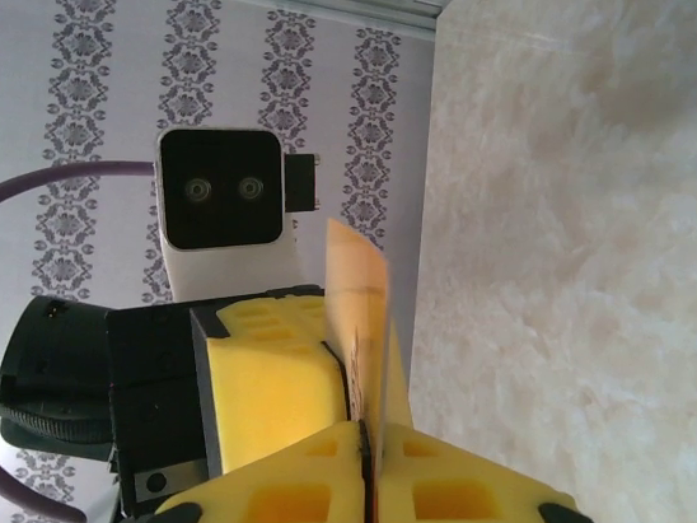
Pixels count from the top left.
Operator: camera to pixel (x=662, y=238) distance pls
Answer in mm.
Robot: 292
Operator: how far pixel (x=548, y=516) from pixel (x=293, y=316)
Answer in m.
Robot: 0.095
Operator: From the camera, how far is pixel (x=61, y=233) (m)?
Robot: 0.671
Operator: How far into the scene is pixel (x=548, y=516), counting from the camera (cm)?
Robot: 5.9
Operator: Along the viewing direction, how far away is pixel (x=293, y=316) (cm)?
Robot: 14.4
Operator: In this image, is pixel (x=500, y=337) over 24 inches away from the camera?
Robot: no
